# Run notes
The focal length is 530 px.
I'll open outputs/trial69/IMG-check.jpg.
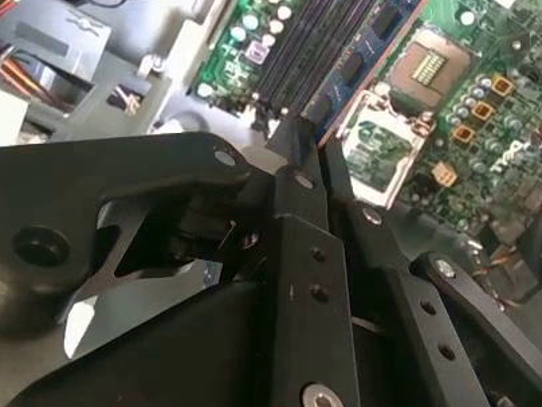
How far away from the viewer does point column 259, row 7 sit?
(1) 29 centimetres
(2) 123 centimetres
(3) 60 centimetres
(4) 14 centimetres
1
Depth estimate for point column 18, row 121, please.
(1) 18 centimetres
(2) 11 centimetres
1
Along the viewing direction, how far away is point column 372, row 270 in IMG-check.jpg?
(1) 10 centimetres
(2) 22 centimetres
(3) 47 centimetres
1
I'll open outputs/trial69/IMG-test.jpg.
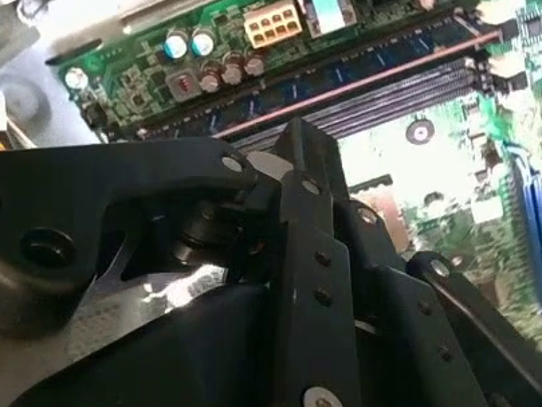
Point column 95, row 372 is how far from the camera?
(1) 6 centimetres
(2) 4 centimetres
1
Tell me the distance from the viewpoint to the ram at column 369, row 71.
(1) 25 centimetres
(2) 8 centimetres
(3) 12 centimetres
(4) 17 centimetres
4
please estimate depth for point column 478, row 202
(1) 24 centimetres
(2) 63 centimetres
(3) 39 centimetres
1
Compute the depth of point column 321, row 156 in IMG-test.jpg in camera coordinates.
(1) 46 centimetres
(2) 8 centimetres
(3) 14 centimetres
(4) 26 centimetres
3
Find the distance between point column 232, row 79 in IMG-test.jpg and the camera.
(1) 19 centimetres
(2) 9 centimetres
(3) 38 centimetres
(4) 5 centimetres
1
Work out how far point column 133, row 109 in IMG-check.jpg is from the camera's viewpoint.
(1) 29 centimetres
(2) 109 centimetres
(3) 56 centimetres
1
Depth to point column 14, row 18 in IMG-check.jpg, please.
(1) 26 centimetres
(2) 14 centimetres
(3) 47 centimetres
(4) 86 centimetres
1
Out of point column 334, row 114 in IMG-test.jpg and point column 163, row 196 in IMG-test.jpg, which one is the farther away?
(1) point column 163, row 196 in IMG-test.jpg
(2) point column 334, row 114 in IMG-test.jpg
2
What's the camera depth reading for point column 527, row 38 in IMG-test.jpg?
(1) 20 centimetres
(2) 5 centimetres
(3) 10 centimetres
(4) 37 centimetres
1
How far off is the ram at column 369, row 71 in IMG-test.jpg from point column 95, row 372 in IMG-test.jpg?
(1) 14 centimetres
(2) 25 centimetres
1
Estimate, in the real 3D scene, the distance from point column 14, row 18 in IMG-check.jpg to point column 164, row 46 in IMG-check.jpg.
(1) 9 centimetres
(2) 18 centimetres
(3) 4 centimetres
1
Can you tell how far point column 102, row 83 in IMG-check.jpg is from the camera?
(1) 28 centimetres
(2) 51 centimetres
1
